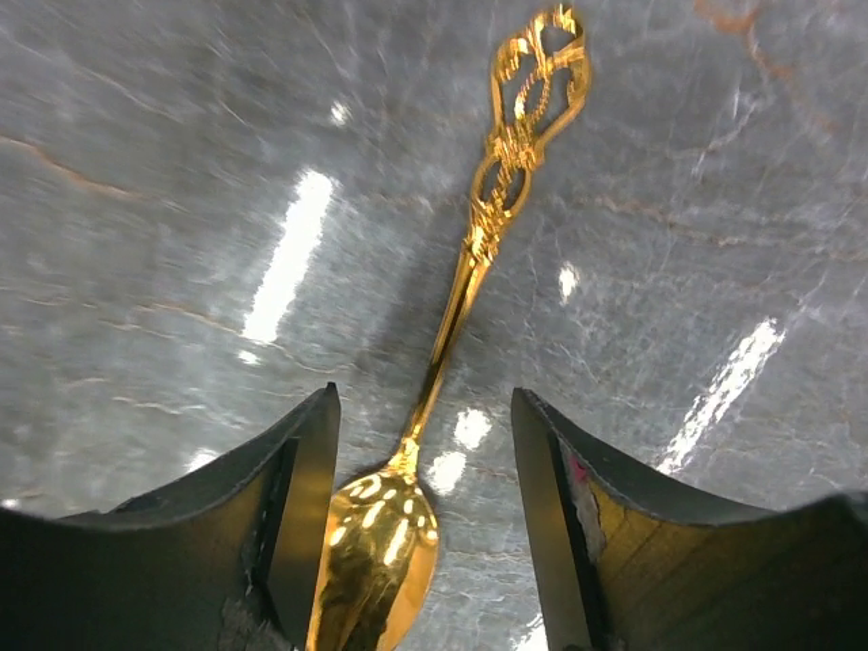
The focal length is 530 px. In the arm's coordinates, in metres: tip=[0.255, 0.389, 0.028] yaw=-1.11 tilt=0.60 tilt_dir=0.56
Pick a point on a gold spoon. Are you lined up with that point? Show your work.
Gold spoon: at (381, 545)
Where the gripper would land if it went straight down: (428, 380)
Gap right in the image: about -0.012 m
Gap up in the image: about -0.042 m
Image right, in the arm's axes = (cos(yaw), sin(yaw)) = (cos(-1.11), sin(-1.11)) = (0.445, -0.896)
Image up, in the arm's axes = (-sin(yaw), cos(yaw)) = (0.896, 0.445)
Move = gap right * image right + gap up * image up = -0.012 * (0.445, -0.896) + (-0.042) * (0.896, 0.445) = (-0.043, -0.008) m
Target = tip + move = (0.255, 0.389) + (-0.043, -0.008) = (0.212, 0.381) m
Distance to move = sqrt((-0.043)^2 + (-0.008)^2) = 0.044 m
Lined up (within 0.02 m)? 0.044 >= 0.02, so no
